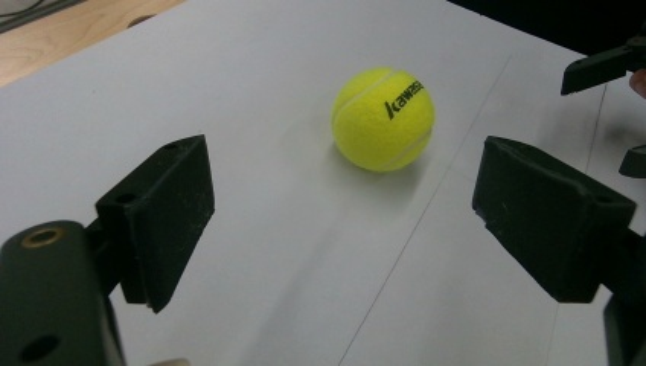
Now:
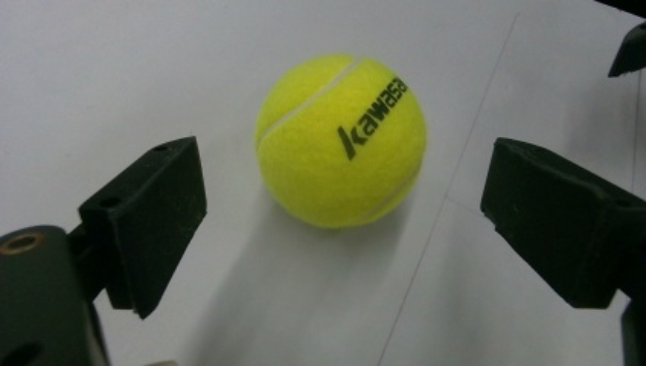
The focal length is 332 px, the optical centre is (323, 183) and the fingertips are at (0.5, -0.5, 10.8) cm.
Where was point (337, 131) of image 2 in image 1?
[384, 104]
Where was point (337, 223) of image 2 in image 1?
[379, 162]
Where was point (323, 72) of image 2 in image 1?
[376, 74]
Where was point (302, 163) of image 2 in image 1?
[364, 121]
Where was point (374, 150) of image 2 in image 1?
[403, 115]
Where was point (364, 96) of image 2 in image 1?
[400, 87]
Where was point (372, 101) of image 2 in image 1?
[404, 89]
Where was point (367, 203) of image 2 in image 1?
[398, 147]
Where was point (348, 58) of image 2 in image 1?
[390, 68]
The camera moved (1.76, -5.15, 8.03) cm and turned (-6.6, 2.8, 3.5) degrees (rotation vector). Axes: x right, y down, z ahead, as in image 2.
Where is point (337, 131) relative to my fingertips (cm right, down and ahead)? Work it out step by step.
Same point in image 1: (384, 104)
Lens distortion: small
With the camera's turn undone = (384, 104) rotated by (6.6, -2.8, -3.5) degrees = (363, 60)
Shift in y = 60 − 131 = -71 px
Pixels from centre = 60 − 183 = -123 px
Depth = (focal length × move down − pixels from centre × move ahead) ÷ shift = (332 × (-5.15) − (-123) × 8.03) ÷ (-71) = (-1709.8 − (-987.69)) ÷ (-71) = -722.11 ÷ (-71) = 10.2 cm
Right of the camera = (x − centre x) × depth ÷ focal length = (337 − 323) × 10.2 ÷ 332 = 0.4 cm
Down from the camera = (y − centre y) × depth ÷ focal length = (131 − 183) × 10.2 ÷ 332 = -1.6 cm
Offset = (right, down, depth) − fingertips = (0.4, -1.6, 10.2) − (0.5, -0.5, 10.8) = (-0.1, -1.1, -0.6) cm
Between the fingers? maybe
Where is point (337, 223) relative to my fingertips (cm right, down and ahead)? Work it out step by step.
Same point in image 1: (379, 162)
Lens distortion: small
With the camera's turn undone = (379, 162) rotated by (6.6, -2.8, -3.5) degrees = (361, 121)
Shift in y = 121 − 223 = -102 px
Pixels from centre = 121 − 183 = -62 px
Depth = (focal length × move down − pixels from centre × move ahead) ÷ shift = (332 × (-5.15) − (-62) × 8.03) ÷ (-102) = (-1709.8 − (-497.86)) ÷ (-102) = -1211.94 ÷ (-102) = 11.9 cm
Right of the camera = (x − centre x) × depth ÷ focal length = (337 − 323) × 11.9 ÷ 332 = 0.5 cm
Down from the camera = (y − centre y) × depth ÷ focal length = (223 − 183) × 11.9 ÷ 332 = 1.4 cm
Offset = (right, down, depth) − fingertips = (0.5, 1.4, 11.9) − (0.5, -0.5, 10.8) = (0.0, 1.9, 1.1) cm
Between the fingers? no
